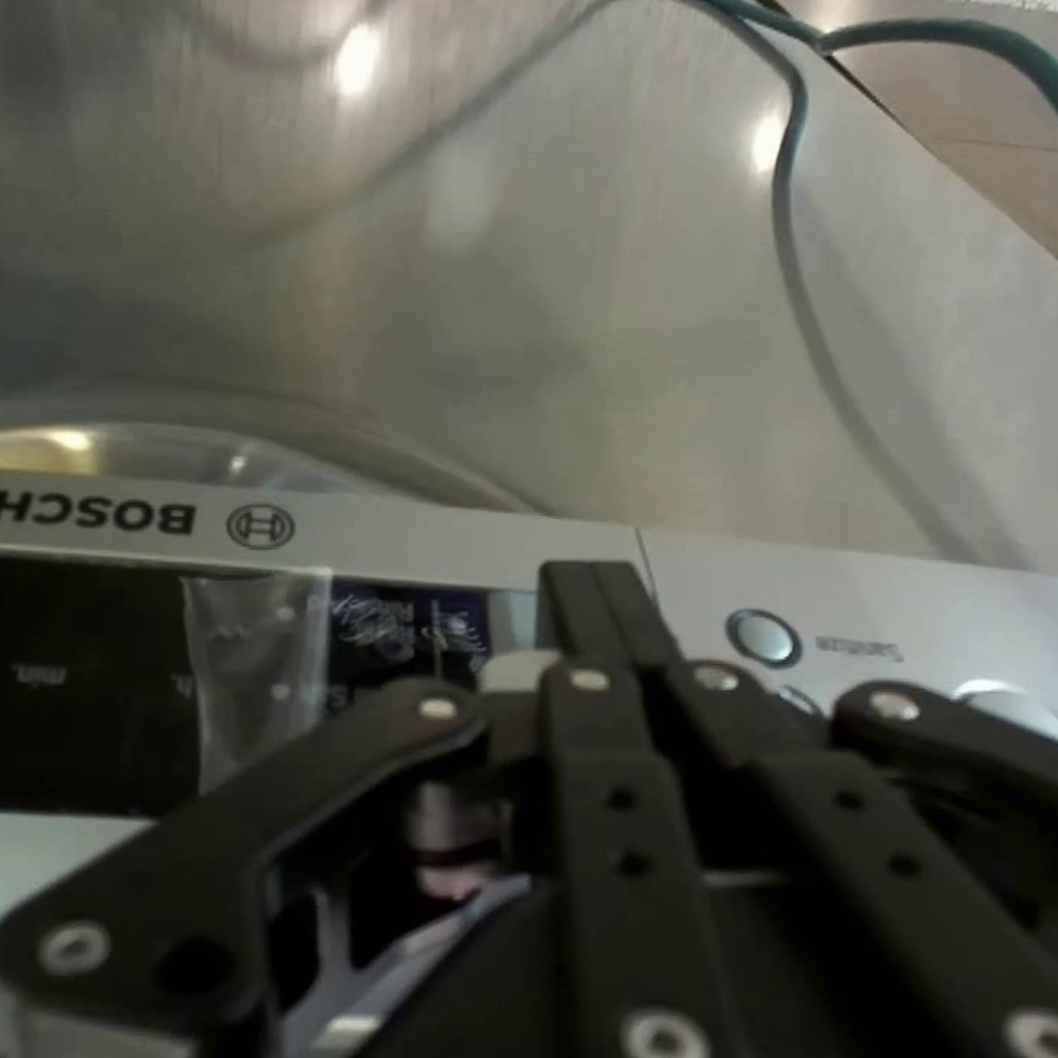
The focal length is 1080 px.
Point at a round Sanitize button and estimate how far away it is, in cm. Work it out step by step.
Pixel: (763, 635)
Opposite edges: (727, 619), (799, 655)
Size in the image = sqrt((799 - 727)^2 + (655 - 619)^2) = 80 px
Physical size: about 1.3 cm
Distance = focal length * physical size / size in the image = 1080 * 1.3 / 80 = 17.6 cm
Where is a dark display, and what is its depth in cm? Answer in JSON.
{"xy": [28, 691], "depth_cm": 16.0}
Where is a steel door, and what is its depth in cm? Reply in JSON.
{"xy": [351, 309], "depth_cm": 29.7}
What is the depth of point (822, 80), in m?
0.536
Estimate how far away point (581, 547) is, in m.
0.195
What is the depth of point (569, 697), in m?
0.124
